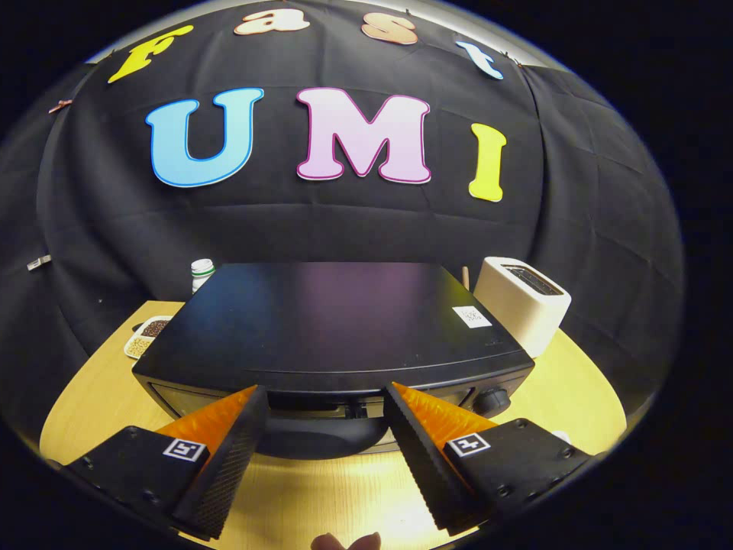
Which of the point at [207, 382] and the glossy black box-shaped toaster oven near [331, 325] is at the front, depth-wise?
The point at [207, 382].
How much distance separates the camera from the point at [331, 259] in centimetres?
About 68.6 cm.
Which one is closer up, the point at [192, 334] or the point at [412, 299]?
The point at [192, 334].
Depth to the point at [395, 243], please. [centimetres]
About 71.3 cm.
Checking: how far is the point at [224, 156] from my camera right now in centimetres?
About 49.1 cm.
